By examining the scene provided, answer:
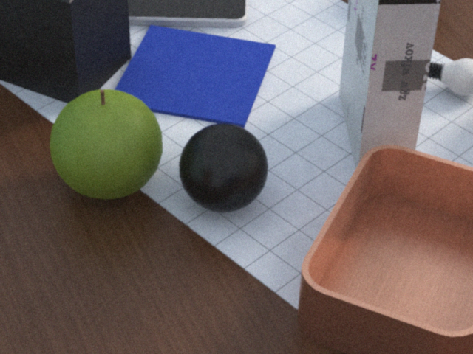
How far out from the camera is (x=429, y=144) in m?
0.74

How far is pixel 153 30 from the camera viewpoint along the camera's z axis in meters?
0.83

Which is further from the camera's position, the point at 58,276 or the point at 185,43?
the point at 185,43

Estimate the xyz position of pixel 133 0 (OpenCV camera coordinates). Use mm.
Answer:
(-83, -142, 853)

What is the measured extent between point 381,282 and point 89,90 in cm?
26.3

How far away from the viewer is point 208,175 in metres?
0.65

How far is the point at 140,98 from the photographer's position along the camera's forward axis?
0.77m

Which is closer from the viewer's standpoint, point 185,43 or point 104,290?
point 104,290

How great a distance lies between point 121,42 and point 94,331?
257mm

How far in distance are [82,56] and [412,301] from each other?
0.939 feet

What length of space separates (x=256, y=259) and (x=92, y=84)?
0.20 metres

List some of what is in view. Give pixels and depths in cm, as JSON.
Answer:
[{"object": "ball", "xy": [223, 167], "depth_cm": 64.6}]

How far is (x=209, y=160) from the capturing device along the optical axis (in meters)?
0.65

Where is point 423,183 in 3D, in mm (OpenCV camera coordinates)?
(120, 4, 678)

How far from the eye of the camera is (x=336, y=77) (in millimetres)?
794

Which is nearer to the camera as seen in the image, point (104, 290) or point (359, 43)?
point (104, 290)

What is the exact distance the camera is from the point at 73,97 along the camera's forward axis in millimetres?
758

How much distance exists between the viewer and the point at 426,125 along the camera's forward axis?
2.476ft
